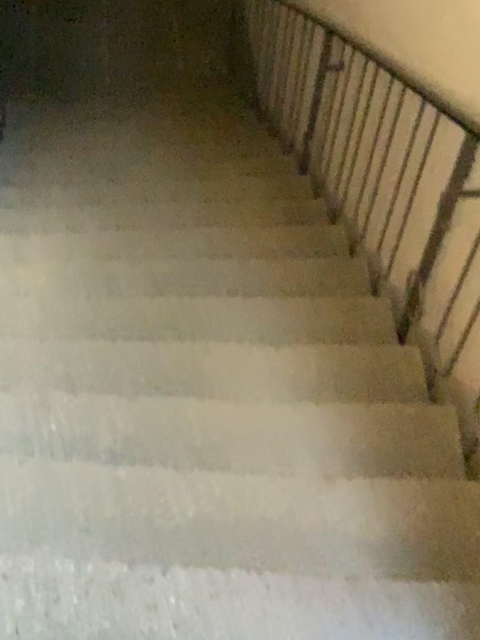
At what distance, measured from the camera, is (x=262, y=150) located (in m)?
4.89

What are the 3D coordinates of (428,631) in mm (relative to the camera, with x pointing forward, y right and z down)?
(1863, 375, 622)

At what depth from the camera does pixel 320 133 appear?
4.26 metres

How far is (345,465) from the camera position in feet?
7.75

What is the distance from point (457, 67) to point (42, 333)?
1.57m

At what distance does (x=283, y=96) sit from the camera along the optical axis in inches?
192

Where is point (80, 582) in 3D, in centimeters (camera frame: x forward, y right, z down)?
(187, -33, 54)

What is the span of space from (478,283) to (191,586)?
4.15 feet

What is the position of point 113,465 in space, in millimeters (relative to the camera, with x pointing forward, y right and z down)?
(2284, -324, 371)

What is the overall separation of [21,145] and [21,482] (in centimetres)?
303

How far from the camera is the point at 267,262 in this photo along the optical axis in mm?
3570

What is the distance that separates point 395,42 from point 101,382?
170cm

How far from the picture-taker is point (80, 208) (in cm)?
406

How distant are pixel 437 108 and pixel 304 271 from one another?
2.91ft

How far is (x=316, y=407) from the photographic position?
103 inches

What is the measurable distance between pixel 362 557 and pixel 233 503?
0.33 m

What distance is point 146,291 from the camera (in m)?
3.28

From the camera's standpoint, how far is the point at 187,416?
253cm
